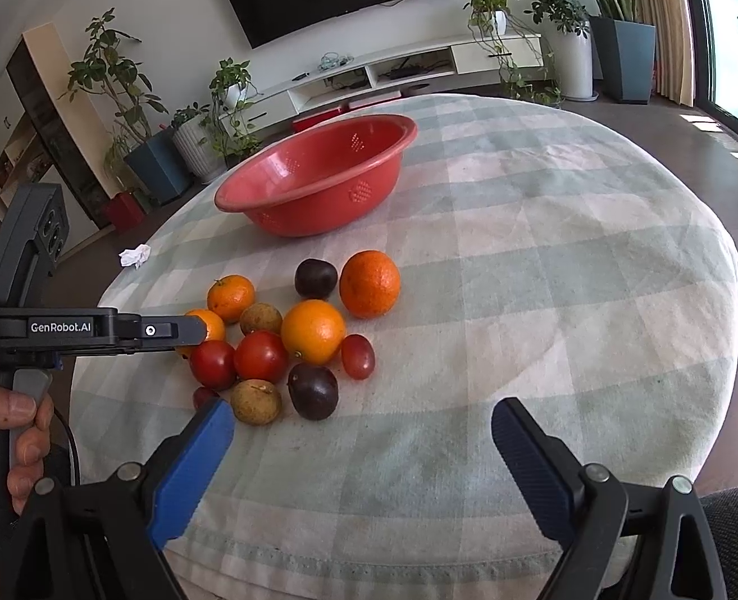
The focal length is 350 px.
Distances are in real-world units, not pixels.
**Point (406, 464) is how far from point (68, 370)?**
211.1 cm

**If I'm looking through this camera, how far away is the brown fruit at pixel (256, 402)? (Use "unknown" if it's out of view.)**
16.9 cm

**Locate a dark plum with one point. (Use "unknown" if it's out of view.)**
(313, 391)

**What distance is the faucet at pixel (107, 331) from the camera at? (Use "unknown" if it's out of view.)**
unknown

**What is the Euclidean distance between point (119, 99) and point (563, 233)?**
309.3 cm

